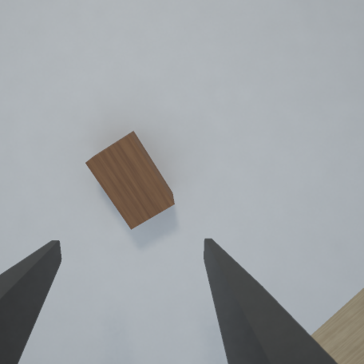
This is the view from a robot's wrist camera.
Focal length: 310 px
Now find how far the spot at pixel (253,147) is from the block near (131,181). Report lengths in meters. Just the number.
0.084
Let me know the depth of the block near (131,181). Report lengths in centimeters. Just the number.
17.9
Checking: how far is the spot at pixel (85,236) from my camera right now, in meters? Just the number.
0.211
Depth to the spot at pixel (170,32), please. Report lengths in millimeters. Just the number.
184
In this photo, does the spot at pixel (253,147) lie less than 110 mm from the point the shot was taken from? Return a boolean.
false
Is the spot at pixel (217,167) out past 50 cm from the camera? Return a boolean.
false
